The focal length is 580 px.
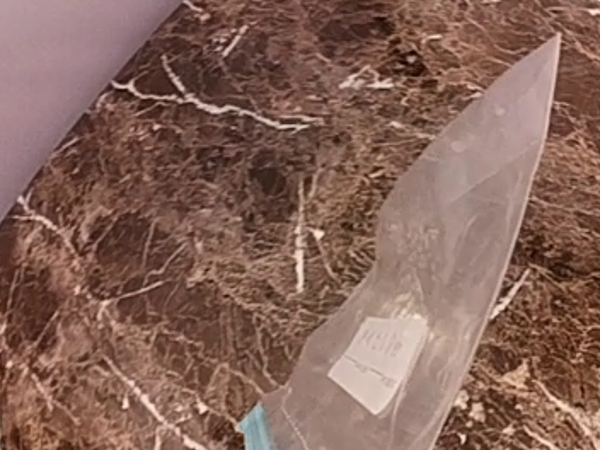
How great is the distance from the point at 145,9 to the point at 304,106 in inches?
11.92

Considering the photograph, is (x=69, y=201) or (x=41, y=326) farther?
(x=69, y=201)

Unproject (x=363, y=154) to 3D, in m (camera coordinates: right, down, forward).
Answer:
(0.044, -0.049, 0.401)

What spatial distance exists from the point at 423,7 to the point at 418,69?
6.7 cm

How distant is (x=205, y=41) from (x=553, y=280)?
40.3cm

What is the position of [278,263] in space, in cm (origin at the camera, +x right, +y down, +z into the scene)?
(-1.4, 2.6, 39.4)

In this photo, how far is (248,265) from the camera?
0.405 metres

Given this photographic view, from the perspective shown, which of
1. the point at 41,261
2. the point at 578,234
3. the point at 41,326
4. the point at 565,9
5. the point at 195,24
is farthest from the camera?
the point at 195,24

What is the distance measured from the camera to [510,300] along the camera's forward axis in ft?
1.012

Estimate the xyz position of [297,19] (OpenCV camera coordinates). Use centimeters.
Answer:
(-0.5, -18.3, 50.2)

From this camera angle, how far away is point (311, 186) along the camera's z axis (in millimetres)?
409

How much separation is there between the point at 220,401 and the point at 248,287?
7.9cm

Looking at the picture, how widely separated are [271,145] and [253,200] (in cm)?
4.7

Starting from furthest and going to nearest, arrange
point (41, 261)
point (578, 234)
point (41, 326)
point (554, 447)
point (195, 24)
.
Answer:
point (195, 24), point (41, 261), point (41, 326), point (578, 234), point (554, 447)

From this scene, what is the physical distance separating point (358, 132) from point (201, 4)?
0.945 ft

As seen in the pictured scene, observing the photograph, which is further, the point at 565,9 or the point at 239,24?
the point at 239,24

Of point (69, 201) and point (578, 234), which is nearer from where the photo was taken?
point (578, 234)

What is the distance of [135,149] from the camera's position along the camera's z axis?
1.727ft

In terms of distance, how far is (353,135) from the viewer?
413 millimetres

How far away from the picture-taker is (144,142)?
1.722ft

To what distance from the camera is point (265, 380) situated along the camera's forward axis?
35.9cm

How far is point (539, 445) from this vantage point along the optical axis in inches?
10.53

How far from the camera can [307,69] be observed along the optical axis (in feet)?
1.526
